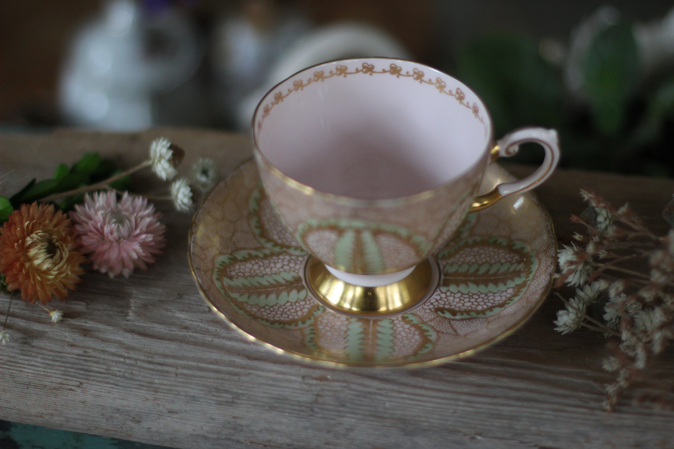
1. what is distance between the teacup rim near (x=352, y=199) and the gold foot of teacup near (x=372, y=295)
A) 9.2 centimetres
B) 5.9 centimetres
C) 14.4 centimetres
B
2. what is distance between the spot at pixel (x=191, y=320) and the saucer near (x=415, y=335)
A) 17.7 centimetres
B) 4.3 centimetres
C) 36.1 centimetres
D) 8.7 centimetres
D
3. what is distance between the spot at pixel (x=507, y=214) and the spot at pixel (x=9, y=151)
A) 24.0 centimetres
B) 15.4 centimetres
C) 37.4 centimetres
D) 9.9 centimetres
A
